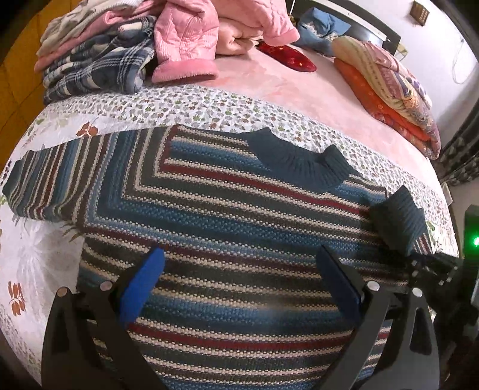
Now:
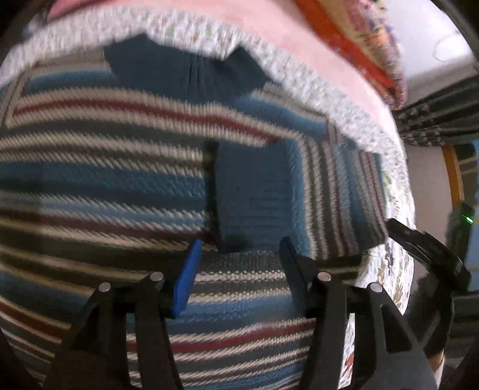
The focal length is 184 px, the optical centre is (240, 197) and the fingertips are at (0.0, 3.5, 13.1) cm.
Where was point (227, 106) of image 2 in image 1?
[333, 191]
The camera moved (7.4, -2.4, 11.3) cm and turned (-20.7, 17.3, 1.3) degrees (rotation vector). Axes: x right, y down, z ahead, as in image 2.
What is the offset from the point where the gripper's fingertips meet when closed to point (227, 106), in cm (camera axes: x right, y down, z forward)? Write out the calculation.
Match in image 1: (333, 191)
Lens distortion: too large to triangulate
Depth by eye ≈ 15.5 cm
Right of the camera ≈ -1.2 cm
Down from the camera ≈ -8.4 cm
From the fingertips = (right, down, depth) − fingertips = (-1.2, -8.4, 15.5) − (0.0, 3.5, 13.1) = (-1.2, -11.9, 2.4) cm
If I closed now, would that point be between the fingertips? no
